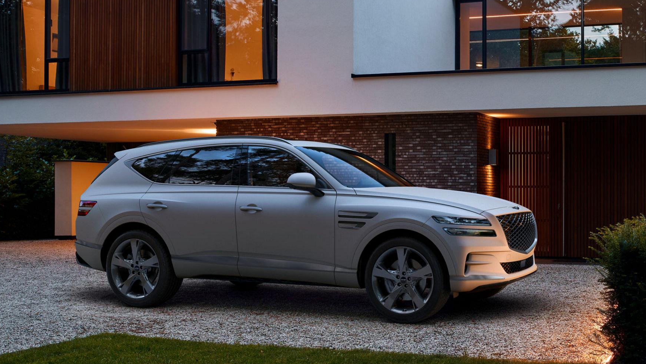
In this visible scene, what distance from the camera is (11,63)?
17.2 meters

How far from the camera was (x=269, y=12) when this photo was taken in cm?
1492

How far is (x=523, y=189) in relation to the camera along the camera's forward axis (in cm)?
1528

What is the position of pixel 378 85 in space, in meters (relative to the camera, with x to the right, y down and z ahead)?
(0.97, -1.69, 13.49)

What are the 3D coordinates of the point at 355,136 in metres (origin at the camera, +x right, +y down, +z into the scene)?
(0.60, -0.84, 14.20)

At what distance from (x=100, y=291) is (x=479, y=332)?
5183mm

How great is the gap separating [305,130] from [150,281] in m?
6.54

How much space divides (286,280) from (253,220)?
71 cm

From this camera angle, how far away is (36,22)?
55.8 feet

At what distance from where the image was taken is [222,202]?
8.16m

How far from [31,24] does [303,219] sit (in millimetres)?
11910

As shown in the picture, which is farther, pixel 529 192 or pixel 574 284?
pixel 529 192

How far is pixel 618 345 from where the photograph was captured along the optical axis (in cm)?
564

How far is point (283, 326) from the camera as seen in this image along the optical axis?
7381 mm

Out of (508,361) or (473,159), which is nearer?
(508,361)

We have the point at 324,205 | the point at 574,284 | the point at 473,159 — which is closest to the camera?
the point at 324,205

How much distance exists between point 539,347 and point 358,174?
271 cm

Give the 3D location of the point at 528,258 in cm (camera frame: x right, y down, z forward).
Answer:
(210, 78, 783)

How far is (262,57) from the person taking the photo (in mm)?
14999

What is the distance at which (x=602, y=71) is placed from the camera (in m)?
12.5

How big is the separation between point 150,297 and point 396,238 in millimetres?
2913

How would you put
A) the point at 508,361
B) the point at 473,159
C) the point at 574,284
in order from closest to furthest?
the point at 508,361
the point at 574,284
the point at 473,159

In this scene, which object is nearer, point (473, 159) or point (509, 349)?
point (509, 349)
